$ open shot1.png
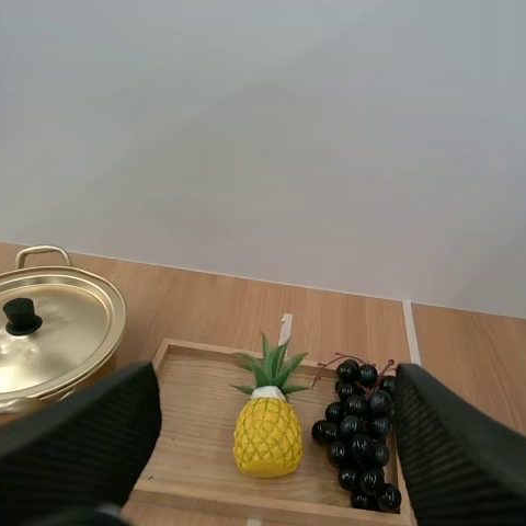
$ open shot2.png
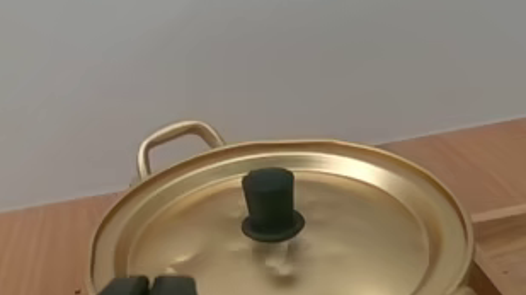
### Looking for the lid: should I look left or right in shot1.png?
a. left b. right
a

